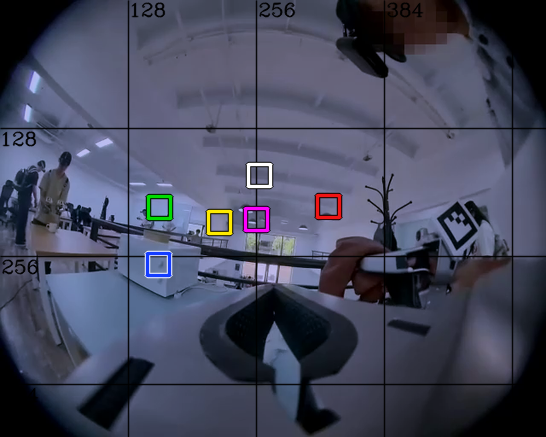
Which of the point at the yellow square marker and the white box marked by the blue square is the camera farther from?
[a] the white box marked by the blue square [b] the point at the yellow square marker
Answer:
[b] the point at the yellow square marker
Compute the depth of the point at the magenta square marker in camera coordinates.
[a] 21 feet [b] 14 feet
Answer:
[a] 21 feet
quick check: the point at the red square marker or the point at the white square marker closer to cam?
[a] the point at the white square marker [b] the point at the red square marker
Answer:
[a] the point at the white square marker
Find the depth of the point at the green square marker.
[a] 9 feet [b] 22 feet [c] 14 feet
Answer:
[c] 14 feet
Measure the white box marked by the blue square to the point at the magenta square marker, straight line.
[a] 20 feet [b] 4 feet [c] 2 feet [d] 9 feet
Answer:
[a] 20 feet
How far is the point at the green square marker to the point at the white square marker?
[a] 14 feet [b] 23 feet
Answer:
[a] 14 feet
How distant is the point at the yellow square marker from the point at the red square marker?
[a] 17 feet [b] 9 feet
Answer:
[a] 17 feet
